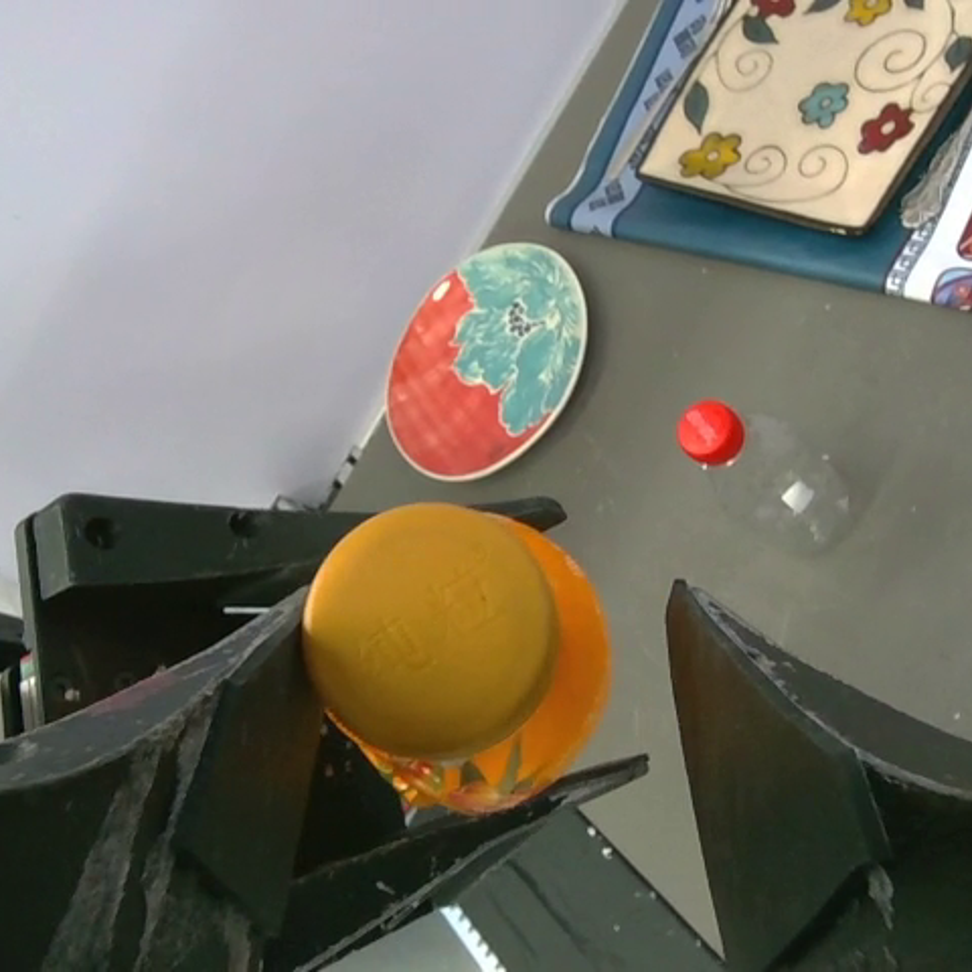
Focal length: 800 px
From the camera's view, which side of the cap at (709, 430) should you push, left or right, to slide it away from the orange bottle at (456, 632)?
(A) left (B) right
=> (A)
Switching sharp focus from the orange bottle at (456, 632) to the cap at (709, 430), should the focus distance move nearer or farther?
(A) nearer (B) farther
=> (B)
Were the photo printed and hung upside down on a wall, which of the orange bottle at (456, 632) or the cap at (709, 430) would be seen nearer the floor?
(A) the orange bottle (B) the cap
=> (B)
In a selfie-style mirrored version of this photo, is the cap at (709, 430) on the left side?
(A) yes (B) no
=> (A)
